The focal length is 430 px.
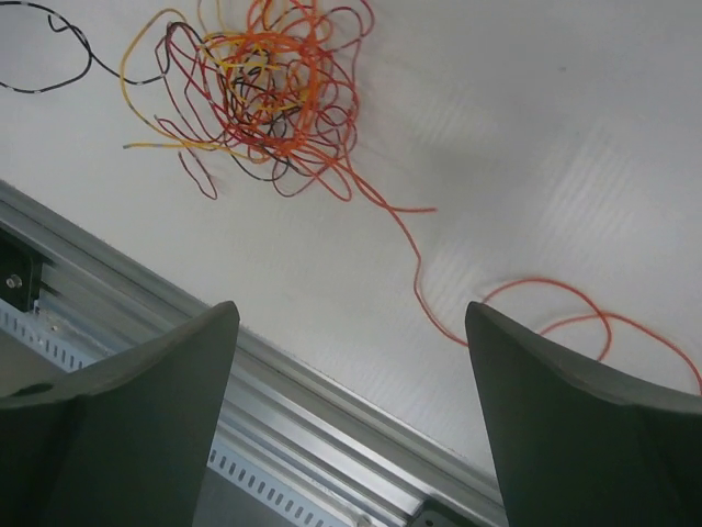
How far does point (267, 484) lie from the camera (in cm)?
39.6

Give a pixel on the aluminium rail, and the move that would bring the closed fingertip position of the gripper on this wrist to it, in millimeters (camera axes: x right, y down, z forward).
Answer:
(275,406), offset (-68, 104, 219)

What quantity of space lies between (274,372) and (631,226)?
0.28m

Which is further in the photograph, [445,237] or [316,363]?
[316,363]

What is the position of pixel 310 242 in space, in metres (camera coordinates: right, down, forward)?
(-0.033, -0.018, 0.312)

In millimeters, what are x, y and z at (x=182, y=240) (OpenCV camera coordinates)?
(-142, -21, 346)

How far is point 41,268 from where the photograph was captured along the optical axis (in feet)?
1.33

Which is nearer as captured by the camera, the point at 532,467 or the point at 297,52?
the point at 532,467

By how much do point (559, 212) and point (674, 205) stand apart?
58 mm

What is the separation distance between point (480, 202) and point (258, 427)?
0.892 ft

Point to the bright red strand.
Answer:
[417,265]

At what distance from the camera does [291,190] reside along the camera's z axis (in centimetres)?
30.5

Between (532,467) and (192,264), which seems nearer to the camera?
(532,467)

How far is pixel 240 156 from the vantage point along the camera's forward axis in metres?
0.31

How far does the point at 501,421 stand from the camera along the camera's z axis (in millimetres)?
115

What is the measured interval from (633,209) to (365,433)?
0.25 m

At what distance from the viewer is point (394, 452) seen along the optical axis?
1.138 ft

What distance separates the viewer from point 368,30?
0.26 meters

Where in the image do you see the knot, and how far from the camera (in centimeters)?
[264, 93], 27.9 centimeters

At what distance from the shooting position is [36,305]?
16.64 inches
